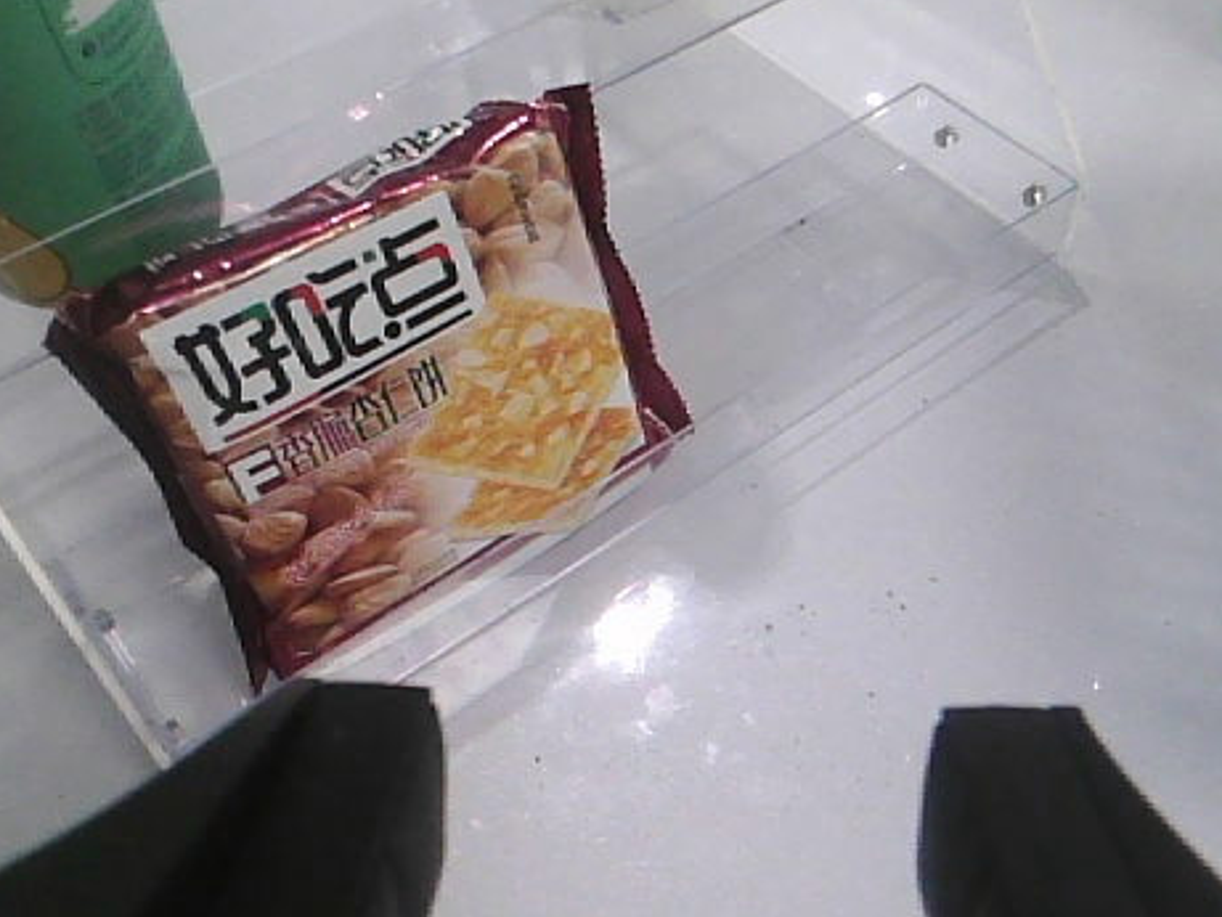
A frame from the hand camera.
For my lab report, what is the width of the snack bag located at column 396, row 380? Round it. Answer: That'd be about 0.14 m.
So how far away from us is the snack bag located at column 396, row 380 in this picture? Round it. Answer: About 0.33 m.
